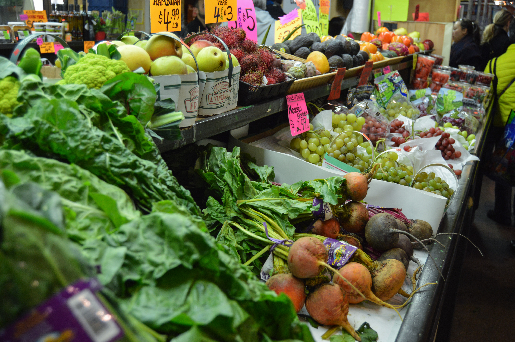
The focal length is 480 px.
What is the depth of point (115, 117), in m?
0.887
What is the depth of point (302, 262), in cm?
105.6
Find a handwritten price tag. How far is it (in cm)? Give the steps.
Position in the image: (297, 113)
Edges: (295, 93), (300, 133)
Span in the image = sqrt((300 - 295)^2 + (133 - 93)^2) = 40 px
True span: about 14.1 cm
Distance = focal length * true span / span in the image = 480 * 14.1 / 40 = 169.2 cm
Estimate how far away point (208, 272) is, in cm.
73.7
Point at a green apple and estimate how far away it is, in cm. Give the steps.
Position in the image: (168, 66)
Edges: (150, 67), (185, 66)
Span in the image = sqrt((185 - 150)^2 + (67 - 66)^2) = 35 px
True span: about 7.7 cm
Distance = focal length * true span / span in the image = 480 * 7.7 / 35 = 105.6 cm
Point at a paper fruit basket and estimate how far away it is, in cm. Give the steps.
Position in the image: (218, 87)
Edges: (217, 113), (218, 37)
Span in the image = sqrt((218 - 217)^2 + (113 - 37)^2) = 76 px
True span: about 19.6 cm
Distance = focal length * true span / span in the image = 480 * 19.6 / 76 = 123.8 cm
